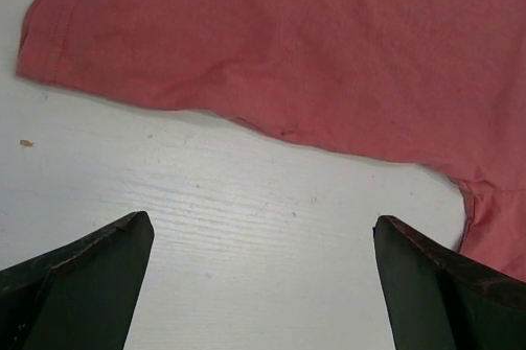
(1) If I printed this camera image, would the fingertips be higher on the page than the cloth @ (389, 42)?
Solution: No.
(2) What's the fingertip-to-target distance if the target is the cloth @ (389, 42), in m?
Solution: About 0.236 m from the cloth @ (389, 42).
